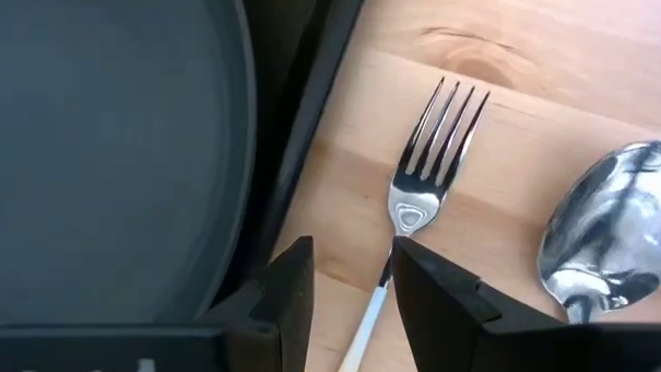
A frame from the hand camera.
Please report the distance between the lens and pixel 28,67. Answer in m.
0.143
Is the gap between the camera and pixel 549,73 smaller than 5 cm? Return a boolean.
false
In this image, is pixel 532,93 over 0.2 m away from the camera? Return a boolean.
false
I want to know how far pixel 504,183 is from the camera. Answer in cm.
12.5
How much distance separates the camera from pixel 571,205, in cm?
10.6
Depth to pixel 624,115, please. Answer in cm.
11.8
